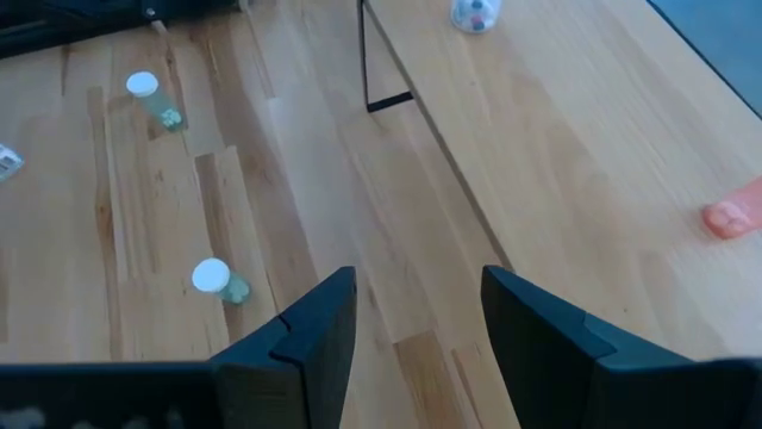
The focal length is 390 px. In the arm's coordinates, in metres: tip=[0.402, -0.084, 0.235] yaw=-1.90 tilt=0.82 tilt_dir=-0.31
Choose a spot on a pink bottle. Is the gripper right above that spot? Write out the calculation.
Pink bottle: at (731, 216)
Where the gripper would land: (407, 364)
Gap right in the image ≈ 0.172 m
Gap up in the image ≈ 0.060 m
Image right, in the arm's axes = (cos(yaw), sin(yaw)) = (cos(-1.90), sin(-1.90)) = (-0.323, -0.946)
Image up, in the arm's axes = (-sin(yaw), cos(yaw)) = (0.946, -0.323)
Move = gap right × image right + gap up × image up = 0.172 × (-0.323, -0.946) + 0.060 × (0.946, -0.323) = (0.001, -0.182) m
Target = tip + move = (0.402, -0.084) + (0.001, -0.182) = (0.403, -0.266) m
Distance to move = √(0.001² + (-0.182)²) = 0.182 m
Lined up (within 0.02 m)? 0.182 ≥ 0.02, so no
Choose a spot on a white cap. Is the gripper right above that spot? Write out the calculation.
White cap: at (210, 278)
Where the gripper would land: (407, 364)
Gap right in the image ≈ -0.150 m
Gap up in the image ≈ 0.053 m
Image right, in the arm's axes = (cos(yaw), sin(yaw)) = (cos(-1.90), sin(-1.90)) = (-0.323, -0.946)
Image up, in the arm's axes = (-sin(yaw), cos(yaw)) = (0.946, -0.323)
Move = gap right × image right + gap up × image up = -0.150 × (-0.323, -0.946) + 0.053 × (0.946, -0.323) = (0.099, 0.125) m
Target = tip + move = (0.402, -0.084) + (0.099, 0.125) = (0.501, 0.041) m
Distance to move = √(0.099² + 0.125²) = 0.159 m
Lined up (within 0.02 m)? 0.159 ≥ 0.02, so no
